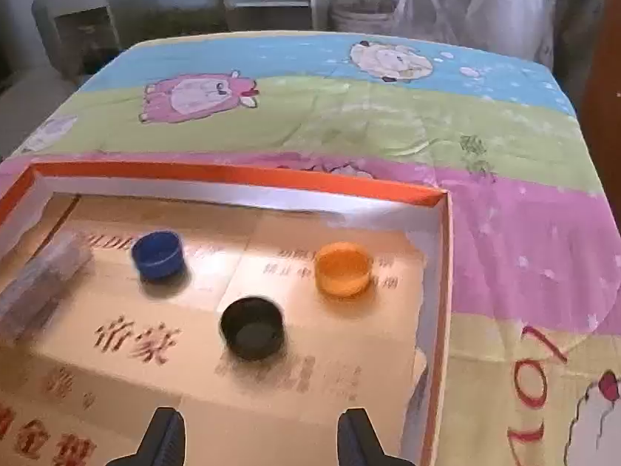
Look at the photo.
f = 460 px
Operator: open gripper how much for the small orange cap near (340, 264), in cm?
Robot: 2.9
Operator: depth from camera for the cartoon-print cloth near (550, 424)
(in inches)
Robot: 7.2
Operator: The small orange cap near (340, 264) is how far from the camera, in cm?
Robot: 23.8
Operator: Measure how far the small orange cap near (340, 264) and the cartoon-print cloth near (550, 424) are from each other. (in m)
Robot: 0.137
